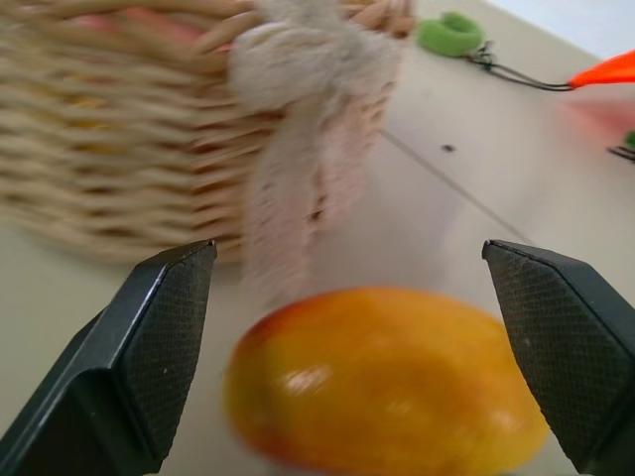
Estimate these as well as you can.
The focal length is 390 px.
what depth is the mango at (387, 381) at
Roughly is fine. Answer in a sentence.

Along the camera's viewing axis, the mango at (387, 381) is 100 millimeters out.

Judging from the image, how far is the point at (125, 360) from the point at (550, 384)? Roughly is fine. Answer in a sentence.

Measured in 3D, the distance from the point at (125, 360) to the point at (550, 384) is 75 millimeters.

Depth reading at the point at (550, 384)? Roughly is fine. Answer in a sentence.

Relative to the camera, the point at (550, 384) sits at a depth of 74 millimeters.

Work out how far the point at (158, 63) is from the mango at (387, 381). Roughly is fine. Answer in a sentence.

A string stretched from the point at (158, 63) to the mango at (387, 381) would measure 99 millimeters.

